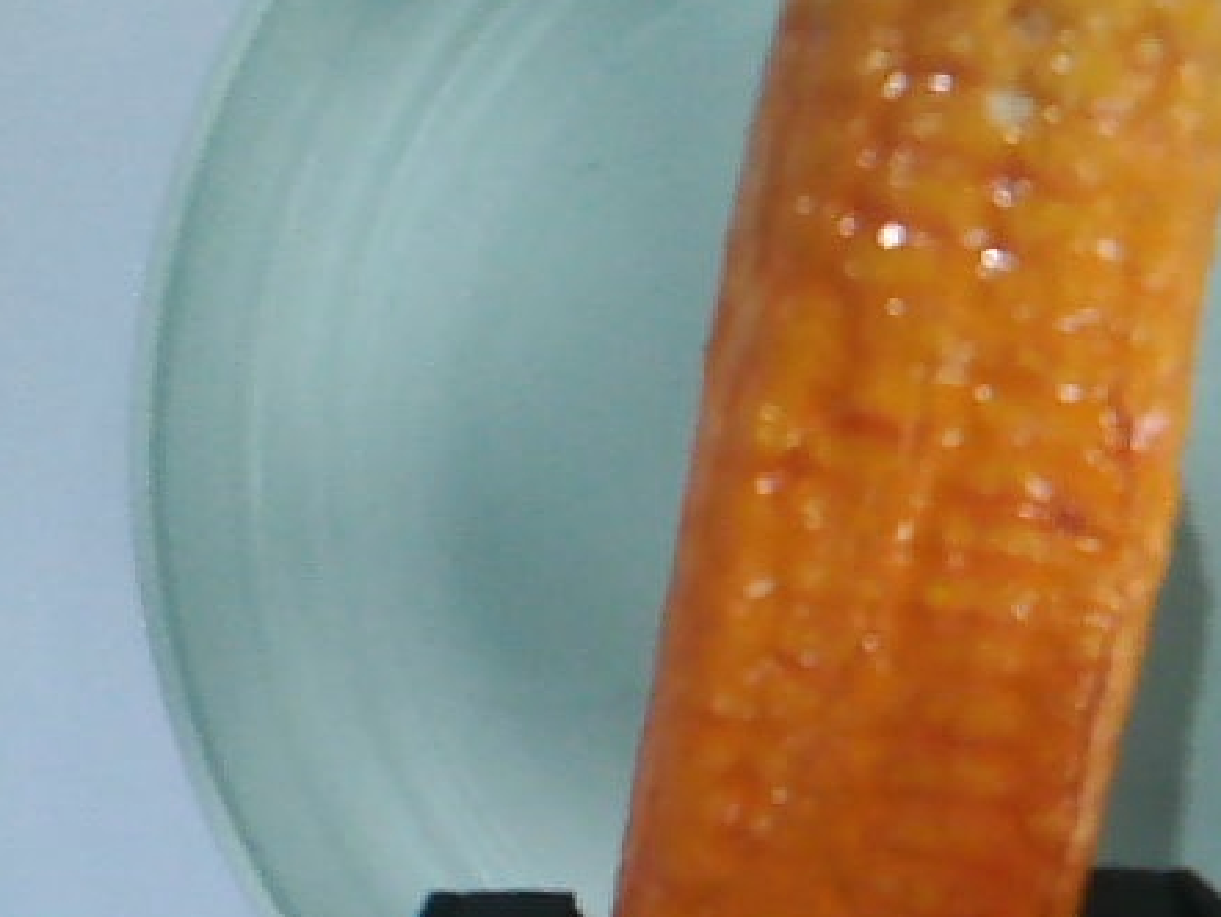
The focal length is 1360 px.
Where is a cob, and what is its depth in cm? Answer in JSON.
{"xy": [932, 504], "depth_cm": 9.0}
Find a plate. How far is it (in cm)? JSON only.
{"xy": [435, 305], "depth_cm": 18.6}
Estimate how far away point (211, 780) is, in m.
0.174
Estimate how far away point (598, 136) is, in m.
0.181
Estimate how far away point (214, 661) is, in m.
0.178
